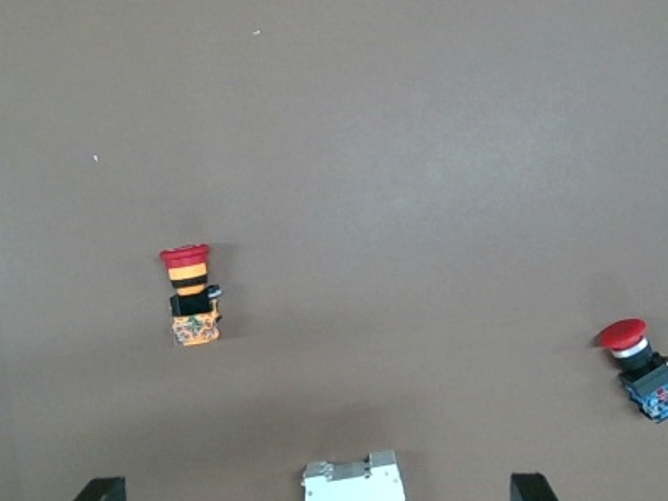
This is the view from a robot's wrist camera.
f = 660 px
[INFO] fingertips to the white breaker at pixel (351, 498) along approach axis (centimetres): 32
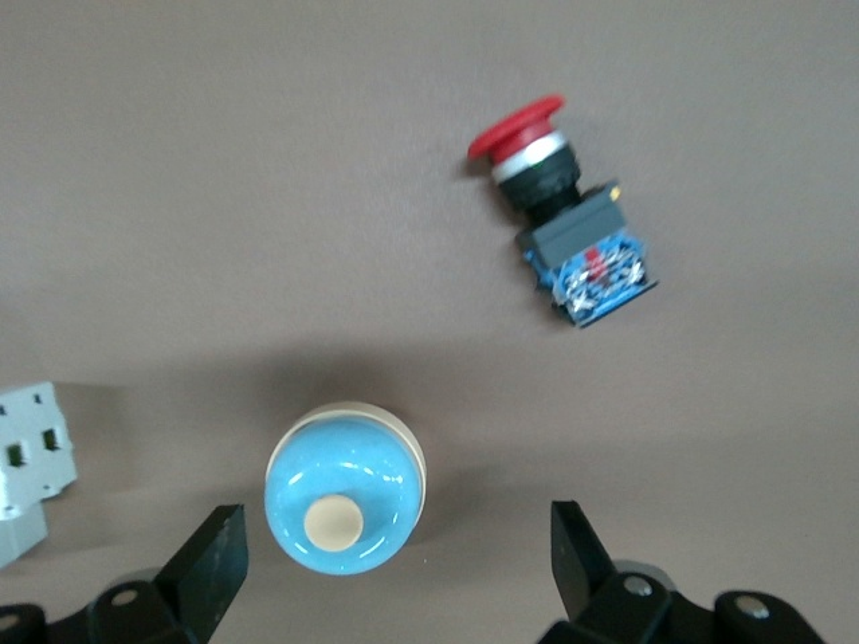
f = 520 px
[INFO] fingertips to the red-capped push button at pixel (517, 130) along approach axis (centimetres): 2
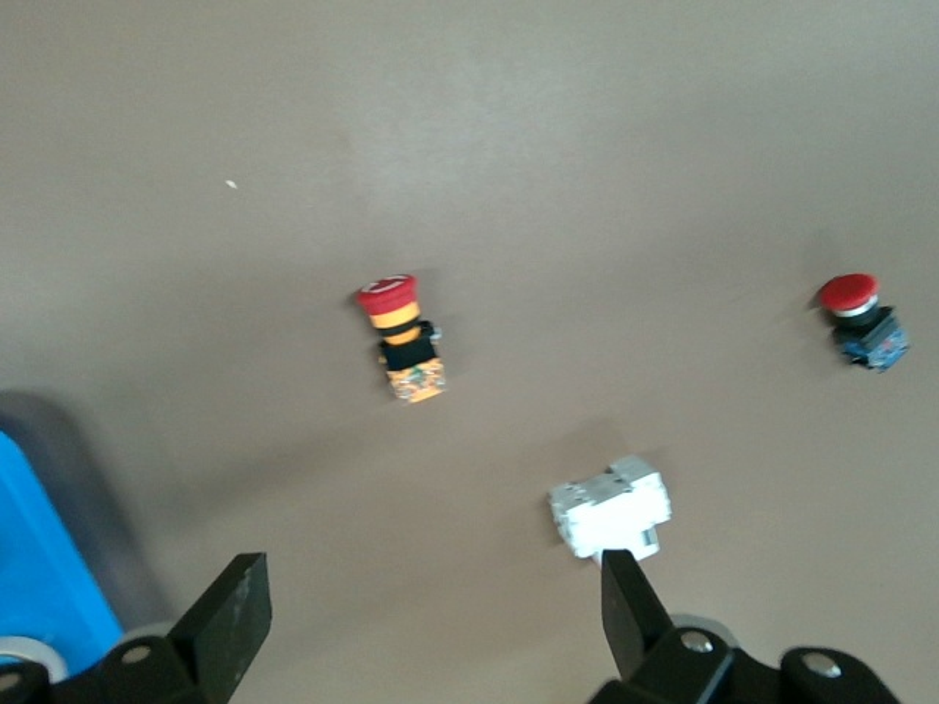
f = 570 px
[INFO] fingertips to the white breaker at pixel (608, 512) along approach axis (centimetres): 24
